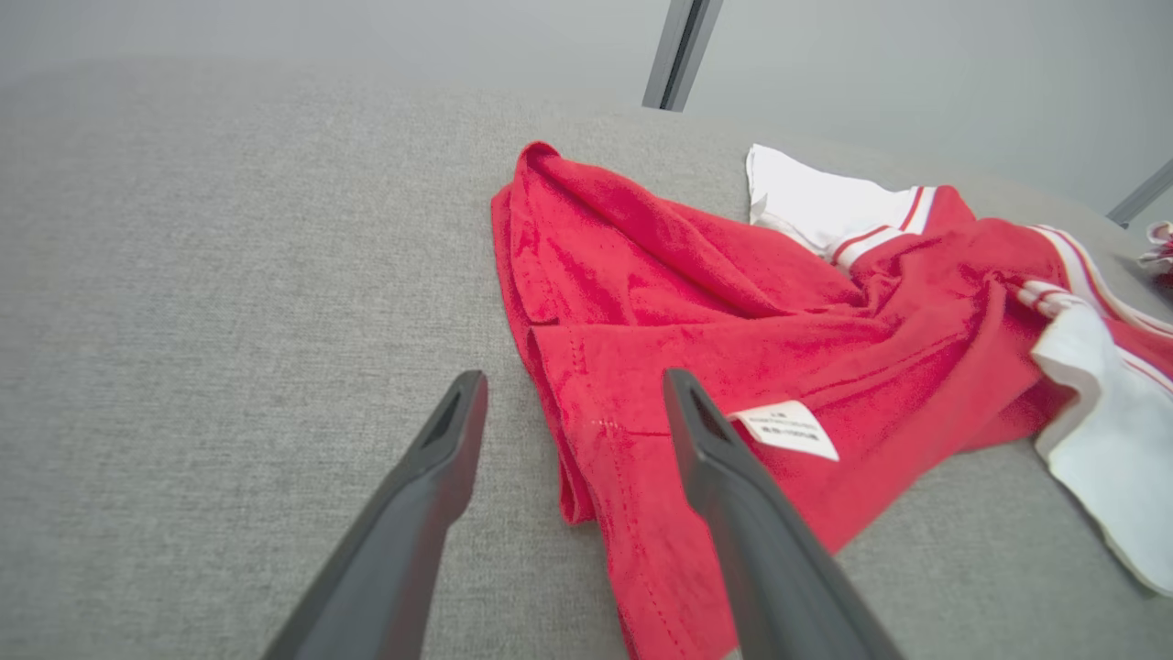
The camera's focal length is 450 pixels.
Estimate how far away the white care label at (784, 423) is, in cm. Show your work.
True span: about 2.6 cm
Edges: (736, 412), (826, 433)
Span in the image = sqrt((826 - 736)^2 + (433 - 412)^2) = 92 px
Distance from the camera = focal length * true span / span in the image = 450 * 2.6 / 92 = 12.7 cm
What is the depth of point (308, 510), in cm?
12.9
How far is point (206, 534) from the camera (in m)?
0.120
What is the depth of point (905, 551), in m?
0.159
